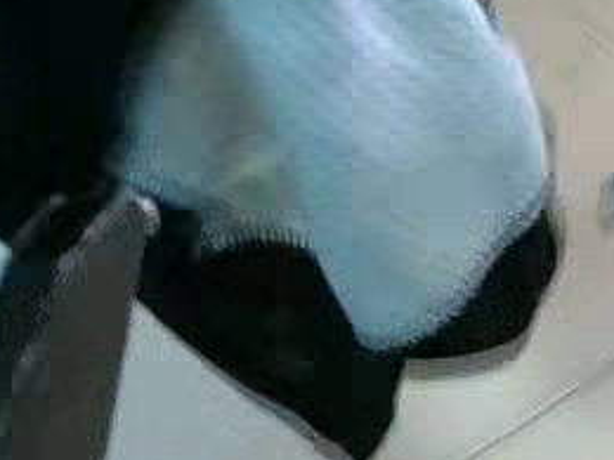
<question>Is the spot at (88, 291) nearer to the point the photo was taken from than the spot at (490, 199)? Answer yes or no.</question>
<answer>Yes.</answer>
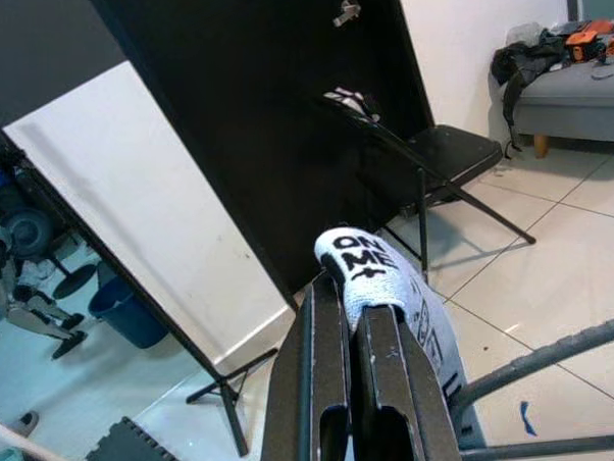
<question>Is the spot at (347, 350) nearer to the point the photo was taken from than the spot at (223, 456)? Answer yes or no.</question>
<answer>Yes.</answer>
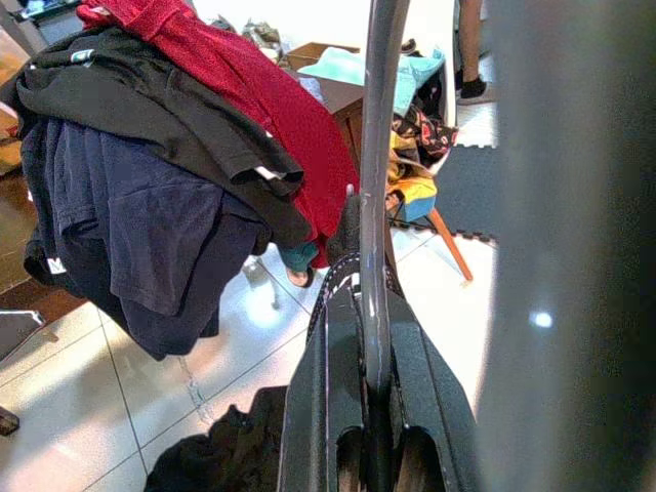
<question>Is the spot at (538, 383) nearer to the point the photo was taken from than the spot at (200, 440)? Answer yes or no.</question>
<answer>Yes.</answer>
